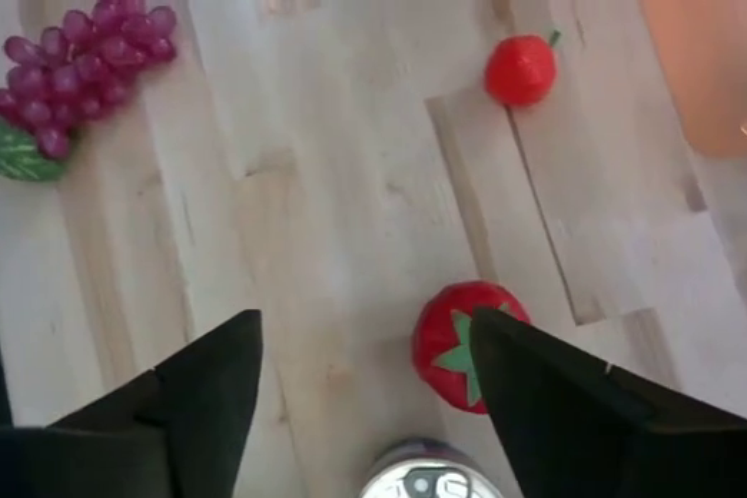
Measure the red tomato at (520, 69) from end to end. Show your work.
Actual size ~ 3.6 cm
Endpoints: (520, 36), (520, 106)
Apparent size = 106 - 36 = 70 px
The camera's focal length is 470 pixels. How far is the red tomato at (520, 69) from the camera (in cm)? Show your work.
Depth = focal length * actual size / apparent size = 470 * 3.6 / 70 = 24.2 cm
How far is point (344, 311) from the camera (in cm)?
28.3
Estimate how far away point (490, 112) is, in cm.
28.1
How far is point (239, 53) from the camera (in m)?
0.308
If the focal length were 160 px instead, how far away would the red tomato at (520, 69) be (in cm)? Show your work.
Depth = focal length * actual size / apparent size = 160 * 3.6 / 70 = 8.2 cm
